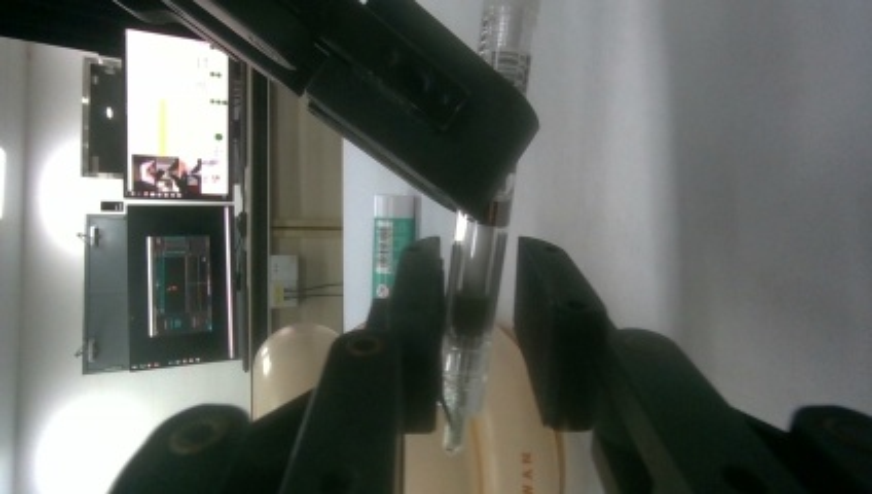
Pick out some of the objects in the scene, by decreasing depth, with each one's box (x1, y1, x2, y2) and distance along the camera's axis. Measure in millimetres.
1. black computer monitor: [128, 204, 241, 370], 1750 mm
2. black computer monitor: [123, 29, 243, 202], 1721 mm
3. green glue stick: [372, 193, 417, 298], 278 mm

